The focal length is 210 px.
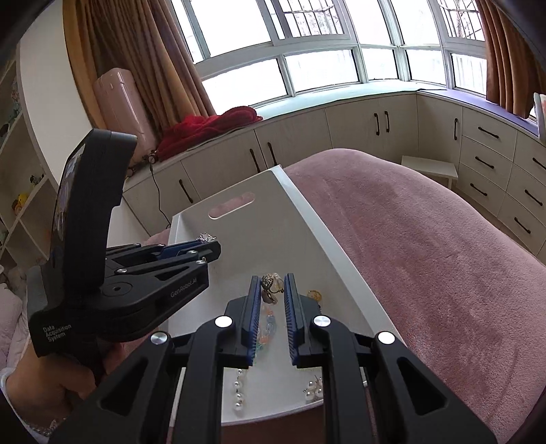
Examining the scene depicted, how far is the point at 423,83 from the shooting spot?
110.3 centimetres

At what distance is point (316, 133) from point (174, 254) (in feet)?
3.038

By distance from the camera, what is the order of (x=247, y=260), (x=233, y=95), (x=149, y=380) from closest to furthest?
(x=149, y=380)
(x=247, y=260)
(x=233, y=95)

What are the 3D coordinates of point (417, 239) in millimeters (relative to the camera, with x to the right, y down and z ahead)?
(183, 15, 219)

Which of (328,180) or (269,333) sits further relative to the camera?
(328,180)

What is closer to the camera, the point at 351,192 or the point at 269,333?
the point at 269,333

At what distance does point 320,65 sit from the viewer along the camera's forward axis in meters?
1.234

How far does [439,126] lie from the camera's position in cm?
82.8

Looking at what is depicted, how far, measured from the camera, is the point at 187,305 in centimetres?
21.4

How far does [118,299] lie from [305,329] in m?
0.084

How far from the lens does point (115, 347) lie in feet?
0.239

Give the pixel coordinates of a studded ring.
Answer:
(269, 287)

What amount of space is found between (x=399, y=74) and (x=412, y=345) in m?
2.225

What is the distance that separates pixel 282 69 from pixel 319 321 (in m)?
1.622

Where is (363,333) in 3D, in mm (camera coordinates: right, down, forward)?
(64, 74, 124)

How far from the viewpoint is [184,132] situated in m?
0.872

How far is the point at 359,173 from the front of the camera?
0.357 meters

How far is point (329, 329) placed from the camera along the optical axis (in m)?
0.074
